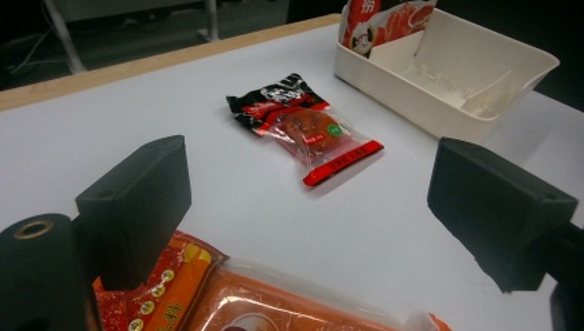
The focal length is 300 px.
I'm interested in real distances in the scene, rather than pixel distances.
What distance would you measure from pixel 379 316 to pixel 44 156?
321mm

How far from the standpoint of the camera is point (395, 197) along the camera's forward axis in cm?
29.1

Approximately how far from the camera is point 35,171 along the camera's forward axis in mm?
263

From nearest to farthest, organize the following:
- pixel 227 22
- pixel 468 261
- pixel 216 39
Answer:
pixel 468 261 < pixel 216 39 < pixel 227 22

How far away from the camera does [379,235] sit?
25.9cm

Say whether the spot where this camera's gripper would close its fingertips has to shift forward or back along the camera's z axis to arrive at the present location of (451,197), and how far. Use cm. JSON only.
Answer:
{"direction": "back", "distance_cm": 1.8}

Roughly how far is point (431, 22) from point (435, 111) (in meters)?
0.172

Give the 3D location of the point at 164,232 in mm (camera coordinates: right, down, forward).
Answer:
(-35, 18, 81)

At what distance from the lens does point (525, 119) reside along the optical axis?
1.371ft

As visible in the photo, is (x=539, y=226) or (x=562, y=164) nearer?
(x=539, y=226)

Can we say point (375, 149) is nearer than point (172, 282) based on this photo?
No

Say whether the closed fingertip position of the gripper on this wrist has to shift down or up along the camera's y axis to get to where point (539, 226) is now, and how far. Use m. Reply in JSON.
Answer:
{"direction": "down", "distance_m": 0.018}

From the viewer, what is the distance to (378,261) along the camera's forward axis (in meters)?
0.242

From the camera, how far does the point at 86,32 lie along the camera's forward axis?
1763 mm

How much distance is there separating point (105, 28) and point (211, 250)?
2135 mm

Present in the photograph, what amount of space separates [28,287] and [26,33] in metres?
2.210

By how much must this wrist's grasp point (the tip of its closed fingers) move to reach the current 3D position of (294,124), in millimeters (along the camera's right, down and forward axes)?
(-2, -39, 208)

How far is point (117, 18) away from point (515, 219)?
2302 mm

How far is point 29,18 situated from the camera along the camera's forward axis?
158.1cm

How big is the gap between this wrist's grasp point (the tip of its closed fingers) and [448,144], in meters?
0.046

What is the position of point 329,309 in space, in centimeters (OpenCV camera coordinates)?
(2.6, 9.9, 20.5)

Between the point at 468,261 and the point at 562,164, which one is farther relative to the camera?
the point at 562,164

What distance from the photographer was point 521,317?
222 millimetres

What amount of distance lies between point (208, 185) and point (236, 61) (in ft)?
0.775

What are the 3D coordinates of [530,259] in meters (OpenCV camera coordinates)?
(0.055, 0.022, 0.069)

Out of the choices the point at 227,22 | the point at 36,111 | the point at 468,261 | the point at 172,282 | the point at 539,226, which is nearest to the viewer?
the point at 539,226

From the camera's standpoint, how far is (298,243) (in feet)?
0.803
